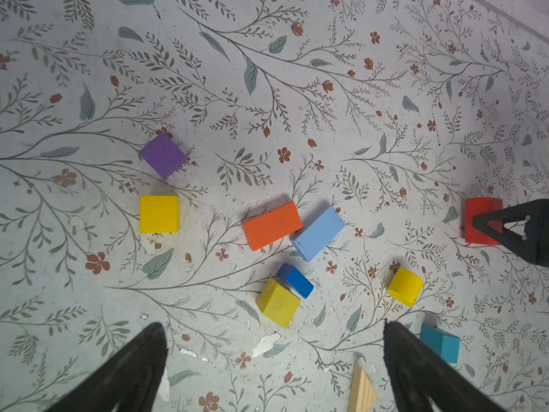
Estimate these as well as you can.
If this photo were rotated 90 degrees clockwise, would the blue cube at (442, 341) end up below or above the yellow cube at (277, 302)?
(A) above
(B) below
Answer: B
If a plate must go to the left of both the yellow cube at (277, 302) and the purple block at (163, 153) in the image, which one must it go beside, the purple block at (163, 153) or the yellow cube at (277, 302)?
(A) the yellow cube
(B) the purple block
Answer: B
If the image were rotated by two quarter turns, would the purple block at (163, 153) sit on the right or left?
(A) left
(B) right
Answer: B
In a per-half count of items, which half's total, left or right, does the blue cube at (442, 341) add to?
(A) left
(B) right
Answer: B
